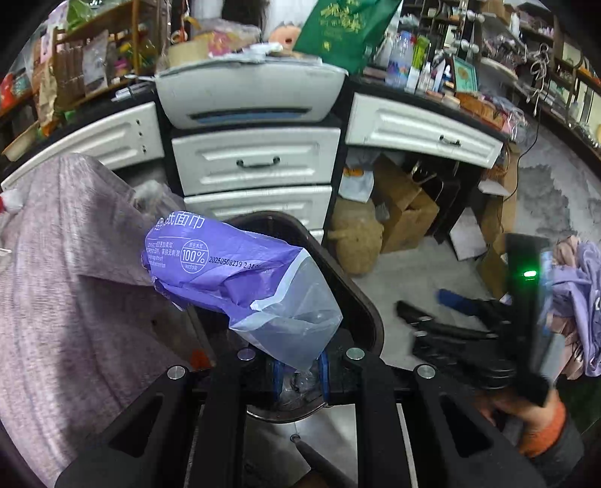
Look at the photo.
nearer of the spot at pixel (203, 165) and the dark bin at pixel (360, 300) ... the dark bin at pixel (360, 300)
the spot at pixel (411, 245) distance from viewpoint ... 1.085 meters
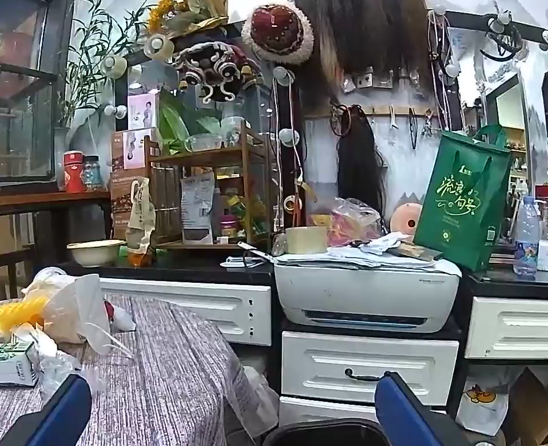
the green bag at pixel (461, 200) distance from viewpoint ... 0.761 meters
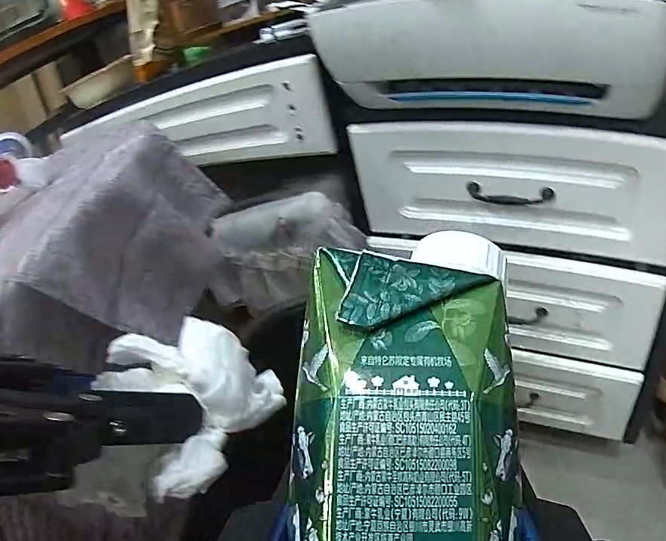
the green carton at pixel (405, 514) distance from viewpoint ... 0.074 meters
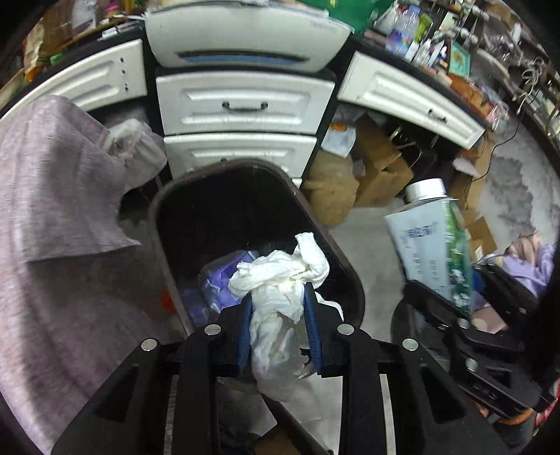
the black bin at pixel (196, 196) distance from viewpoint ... 0.309 meters
